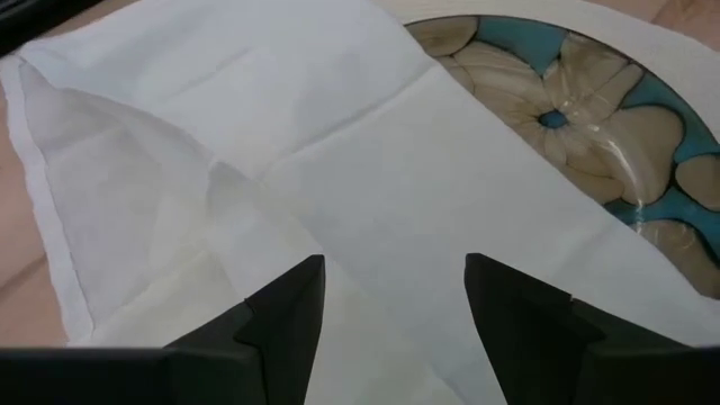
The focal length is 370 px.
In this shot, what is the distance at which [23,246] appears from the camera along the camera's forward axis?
197 mm

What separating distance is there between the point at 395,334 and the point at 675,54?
0.264 m

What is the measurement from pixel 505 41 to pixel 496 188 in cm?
10.3

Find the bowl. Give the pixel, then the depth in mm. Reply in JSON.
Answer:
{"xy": [563, 102], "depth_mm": 212}

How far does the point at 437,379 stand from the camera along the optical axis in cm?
14.8

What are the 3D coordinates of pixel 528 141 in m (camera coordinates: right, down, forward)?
(0.093, -0.036, 0.204)

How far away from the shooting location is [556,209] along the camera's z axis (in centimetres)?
18.3

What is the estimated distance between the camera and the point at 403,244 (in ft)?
0.579

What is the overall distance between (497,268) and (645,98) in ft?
0.567

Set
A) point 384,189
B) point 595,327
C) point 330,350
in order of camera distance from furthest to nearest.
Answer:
point 384,189, point 330,350, point 595,327

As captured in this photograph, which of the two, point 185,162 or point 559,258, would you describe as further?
point 185,162

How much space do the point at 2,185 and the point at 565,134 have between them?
33.3 cm

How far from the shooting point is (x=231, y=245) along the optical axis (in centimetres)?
18.8

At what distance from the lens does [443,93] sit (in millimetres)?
223

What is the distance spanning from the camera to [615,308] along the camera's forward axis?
0.164 m

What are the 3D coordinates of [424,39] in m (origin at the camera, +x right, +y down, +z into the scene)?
(0.041, -0.111, 0.243)

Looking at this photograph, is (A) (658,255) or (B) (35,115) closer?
(A) (658,255)

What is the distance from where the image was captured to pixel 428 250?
175 millimetres
